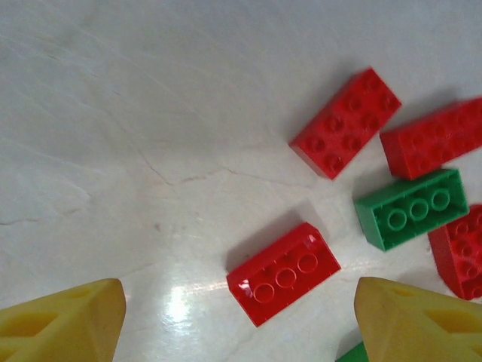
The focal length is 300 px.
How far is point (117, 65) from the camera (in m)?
0.170
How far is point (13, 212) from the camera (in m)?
0.172
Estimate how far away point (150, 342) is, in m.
0.194
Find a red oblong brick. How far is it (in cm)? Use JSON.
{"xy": [282, 274], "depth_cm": 18.3}
